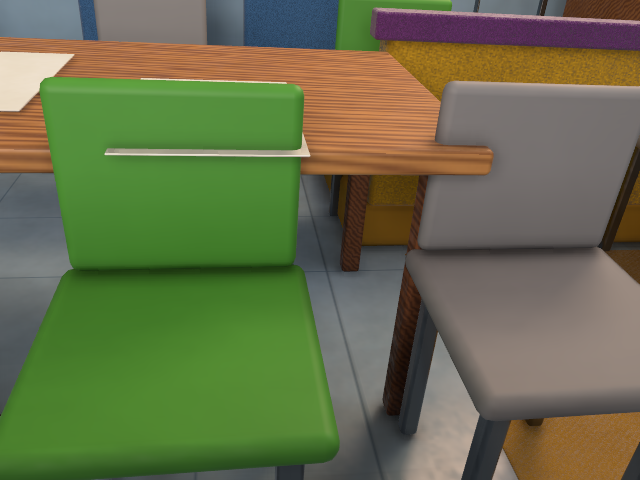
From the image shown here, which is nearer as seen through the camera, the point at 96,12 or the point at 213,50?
the point at 213,50

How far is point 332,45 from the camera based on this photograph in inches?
106.89

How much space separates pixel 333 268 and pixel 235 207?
1016 millimetres

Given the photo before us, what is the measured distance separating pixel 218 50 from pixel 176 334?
0.95 metres

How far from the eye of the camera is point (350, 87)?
132.9 centimetres

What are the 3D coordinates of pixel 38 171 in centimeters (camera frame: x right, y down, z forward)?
(-45.3, -11.0, 92.8)

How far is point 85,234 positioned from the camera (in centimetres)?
97.2

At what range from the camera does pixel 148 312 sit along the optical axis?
932 mm

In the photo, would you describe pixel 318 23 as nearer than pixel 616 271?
No

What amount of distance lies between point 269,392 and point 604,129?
2.536ft

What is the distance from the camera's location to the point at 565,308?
1.02 meters

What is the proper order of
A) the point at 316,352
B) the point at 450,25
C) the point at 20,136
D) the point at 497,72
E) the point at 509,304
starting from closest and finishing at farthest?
the point at 316,352 → the point at 20,136 → the point at 509,304 → the point at 450,25 → the point at 497,72

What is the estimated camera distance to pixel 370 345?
1635mm

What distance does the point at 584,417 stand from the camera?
56.81 inches

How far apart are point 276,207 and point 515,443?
0.84m

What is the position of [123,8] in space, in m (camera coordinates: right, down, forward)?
(-0.713, -0.841, 2.095)

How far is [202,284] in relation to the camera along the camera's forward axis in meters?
1.01

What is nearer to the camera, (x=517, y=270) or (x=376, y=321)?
(x=517, y=270)

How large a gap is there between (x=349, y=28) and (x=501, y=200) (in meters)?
1.11

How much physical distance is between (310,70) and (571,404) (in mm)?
978

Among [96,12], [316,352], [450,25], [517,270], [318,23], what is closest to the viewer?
[316,352]

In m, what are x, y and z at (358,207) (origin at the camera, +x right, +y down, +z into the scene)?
(0.122, -0.103, 1.833)

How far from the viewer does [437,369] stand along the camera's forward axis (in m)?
1.57
